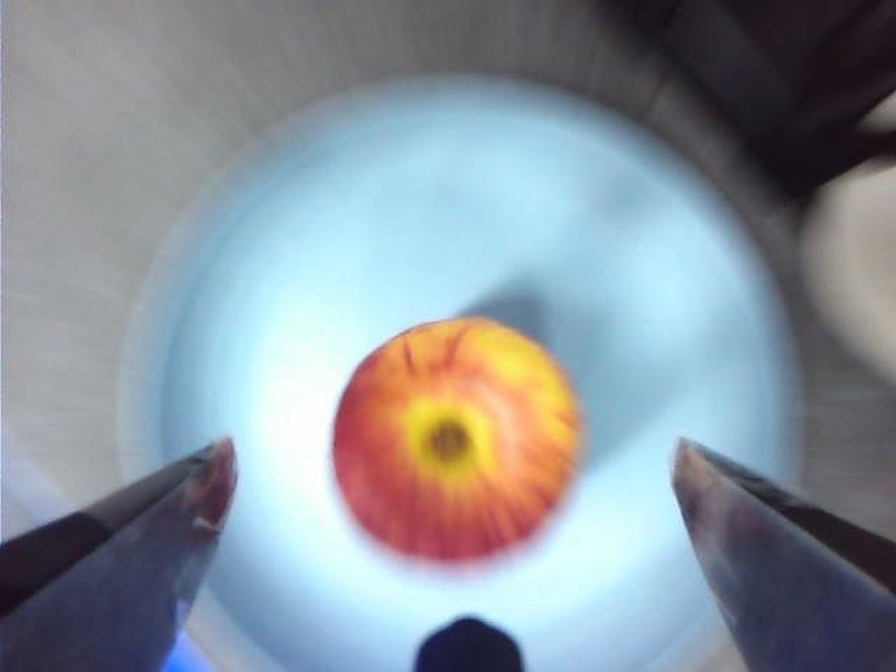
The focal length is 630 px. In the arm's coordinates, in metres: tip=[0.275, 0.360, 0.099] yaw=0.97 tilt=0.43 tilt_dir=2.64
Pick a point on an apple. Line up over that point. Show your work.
Apple: at (457, 436)
Spot straight below the gripper: (461, 446)
Offset right in the image ≈ -0.002 m
Offset up in the image ≈ 0.002 m
Image right, in the arm's axes = (cos(yaw), sin(yaw)) = (cos(0.97), sin(0.97)) = (0.565, 0.825)
Image up, in the arm's axes = (-sin(yaw), cos(yaw)) = (-0.825, 0.565)
Move = offset right × image right + offset up × image up = -0.002 × (0.565, 0.825) + 0.002 × (-0.825, 0.565) = (-0.003, -0.001) m
New position = tip + move = (0.275, 0.360) + (-0.003, -0.001) = (0.272, 0.359) m
Distance to move = √((-0.003)² + (-0.001)²) = 0.003 m
Lined up before moving (within 0.02 m)? 0.003 < 0.02, so yes
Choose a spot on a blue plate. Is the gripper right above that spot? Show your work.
Blue plate: at (420, 212)
Spot straight below the gripper: (461, 446)
Offset right in the image ≈ -0.017 m
Offset up in the image ≈ 0.071 m
Image right, in the arm's axes = (cos(yaw), sin(yaw)) = (cos(0.97), sin(0.97)) = (0.565, 0.825)
Image up, in the arm's axes = (-sin(yaw), cos(yaw)) = (-0.825, 0.565)
Move = offset right × image right + offset up × image up = -0.017 × (0.565, 0.825) + 0.071 × (-0.825, 0.565) = (-0.068, 0.026) m
New position = tip + move = (0.275, 0.360) + (-0.068, 0.026) = (0.207, 0.386) m
Distance to move = √((-0.068)² + 0.026²) = 0.073 m
Lined up (within 0.02 m)? 0.073 ≥ 0.02, so no
